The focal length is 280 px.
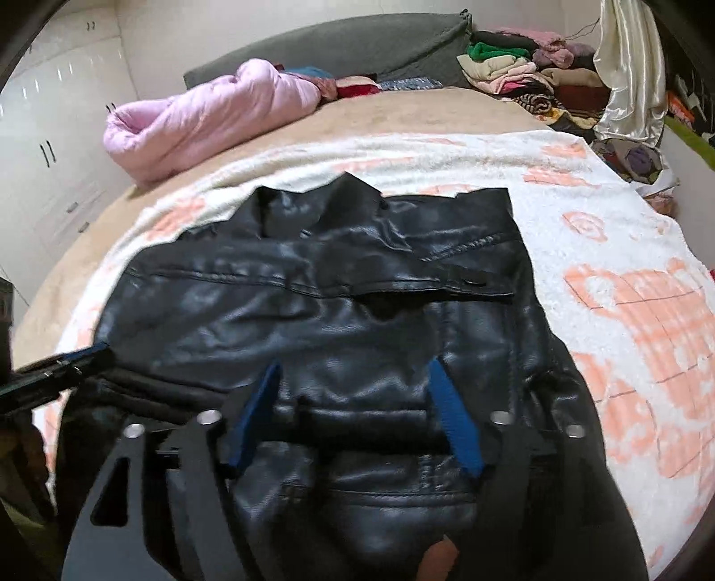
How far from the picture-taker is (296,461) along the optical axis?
12.6cm

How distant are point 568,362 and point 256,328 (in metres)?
0.189

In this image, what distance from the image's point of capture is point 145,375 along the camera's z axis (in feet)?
0.487

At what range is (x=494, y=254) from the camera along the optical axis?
0.574ft

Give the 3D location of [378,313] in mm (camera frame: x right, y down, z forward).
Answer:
(14, 11, 166)

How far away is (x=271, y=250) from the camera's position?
0.691 feet

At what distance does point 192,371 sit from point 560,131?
160.9cm

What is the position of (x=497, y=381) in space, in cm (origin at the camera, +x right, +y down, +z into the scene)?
(7.3, 4.4, 12.3)

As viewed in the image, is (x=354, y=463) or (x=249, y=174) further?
(x=249, y=174)

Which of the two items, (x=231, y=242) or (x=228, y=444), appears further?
(x=231, y=242)

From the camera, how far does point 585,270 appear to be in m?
0.185

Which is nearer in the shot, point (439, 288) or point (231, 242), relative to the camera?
point (439, 288)

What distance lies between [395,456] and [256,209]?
0.959 feet

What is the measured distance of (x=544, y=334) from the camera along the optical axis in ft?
0.427

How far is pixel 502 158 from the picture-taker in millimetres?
348

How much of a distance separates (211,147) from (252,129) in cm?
15.9

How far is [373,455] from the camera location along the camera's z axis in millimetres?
125
